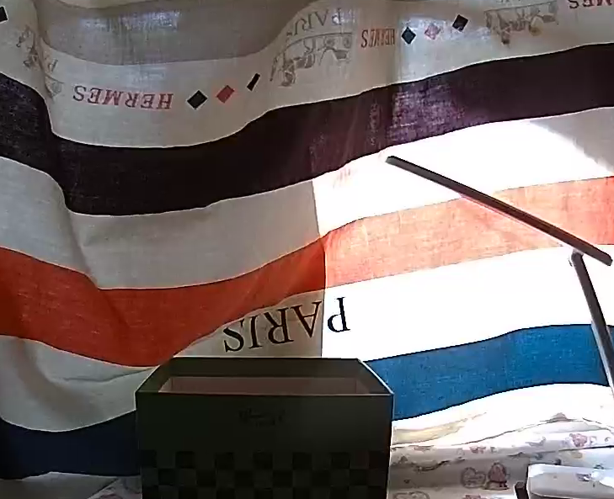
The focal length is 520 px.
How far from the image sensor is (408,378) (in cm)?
48.7

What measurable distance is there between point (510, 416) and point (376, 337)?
16.6 cm

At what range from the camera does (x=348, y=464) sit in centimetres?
32.8

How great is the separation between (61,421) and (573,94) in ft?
1.761

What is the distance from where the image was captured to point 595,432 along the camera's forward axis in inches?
19.66

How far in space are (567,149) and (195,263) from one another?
0.354 meters

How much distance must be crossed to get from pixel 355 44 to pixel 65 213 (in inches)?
10.58

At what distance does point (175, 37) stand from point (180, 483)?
1.217ft

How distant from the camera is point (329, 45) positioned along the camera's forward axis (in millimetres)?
390

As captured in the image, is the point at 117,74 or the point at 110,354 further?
the point at 117,74

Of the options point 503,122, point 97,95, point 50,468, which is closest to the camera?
point 50,468

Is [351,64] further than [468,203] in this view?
No

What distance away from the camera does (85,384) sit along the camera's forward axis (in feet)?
1.244

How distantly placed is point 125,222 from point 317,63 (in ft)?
0.644

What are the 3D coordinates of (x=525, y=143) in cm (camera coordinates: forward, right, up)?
(46.4, 20.9, 11.0)

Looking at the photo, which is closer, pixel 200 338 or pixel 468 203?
pixel 200 338

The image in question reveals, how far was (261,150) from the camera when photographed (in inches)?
15.45

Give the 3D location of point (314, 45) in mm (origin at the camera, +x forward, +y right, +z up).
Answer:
(387, 6, 162)

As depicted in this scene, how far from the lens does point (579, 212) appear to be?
450mm

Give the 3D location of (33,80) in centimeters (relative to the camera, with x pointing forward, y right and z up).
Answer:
(35.8, -21.4, 14.5)

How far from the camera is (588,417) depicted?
46.1 centimetres

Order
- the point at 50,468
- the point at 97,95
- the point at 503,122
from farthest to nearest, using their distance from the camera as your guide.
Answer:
1. the point at 503,122
2. the point at 97,95
3. the point at 50,468

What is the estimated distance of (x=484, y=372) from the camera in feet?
1.585
